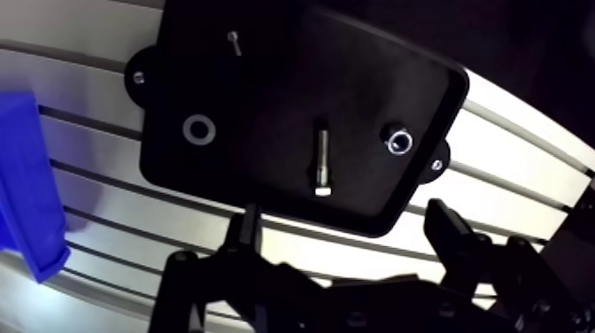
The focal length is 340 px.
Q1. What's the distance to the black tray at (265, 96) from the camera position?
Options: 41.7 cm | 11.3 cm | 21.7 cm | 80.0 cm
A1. 21.7 cm

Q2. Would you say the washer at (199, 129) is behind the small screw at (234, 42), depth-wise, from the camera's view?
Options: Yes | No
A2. Yes

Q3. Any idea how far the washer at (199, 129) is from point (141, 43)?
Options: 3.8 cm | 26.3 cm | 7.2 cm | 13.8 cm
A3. 7.2 cm

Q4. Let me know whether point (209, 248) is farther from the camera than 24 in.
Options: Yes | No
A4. No

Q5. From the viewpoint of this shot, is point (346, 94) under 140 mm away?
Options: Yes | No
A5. No

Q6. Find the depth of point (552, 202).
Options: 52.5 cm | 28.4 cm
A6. 28.4 cm

